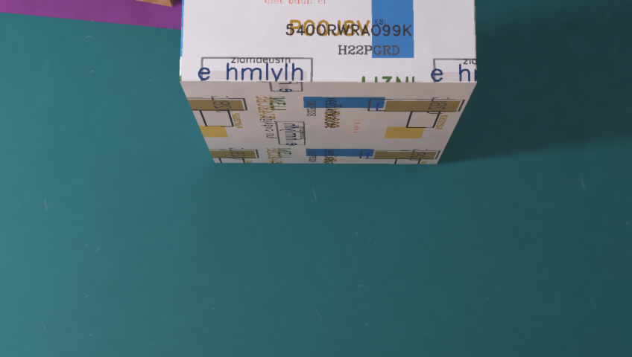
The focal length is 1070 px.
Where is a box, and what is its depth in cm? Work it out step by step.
Position in the image: (328, 78)
Edge pixels: (179, 82), (476, 82)
Size in pixels = 476 - 179 = 297 px
True size ≈ 17.3 cm
Depth = focal length × true size / size in pixels = 1070 × 17.3 / 297 = 62.3 cm
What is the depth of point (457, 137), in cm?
84.0
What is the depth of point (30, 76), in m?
0.851
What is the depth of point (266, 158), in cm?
81.8
